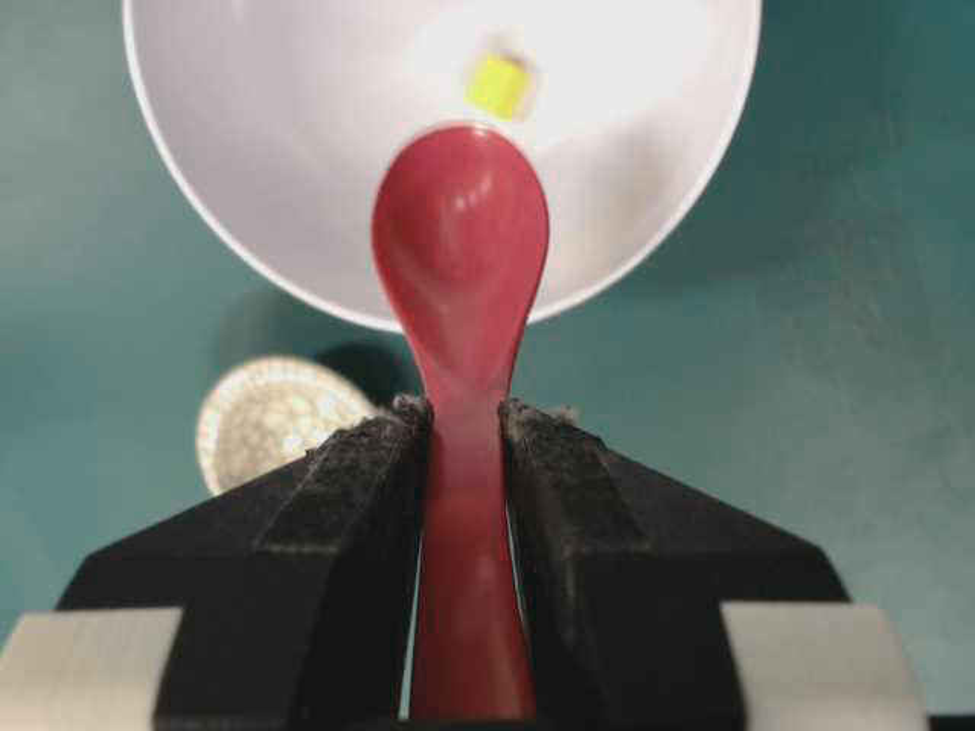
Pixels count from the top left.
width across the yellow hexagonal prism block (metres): 0.017
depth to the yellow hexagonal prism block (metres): 0.276
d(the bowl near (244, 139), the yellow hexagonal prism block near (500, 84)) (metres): 0.072
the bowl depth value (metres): 0.271
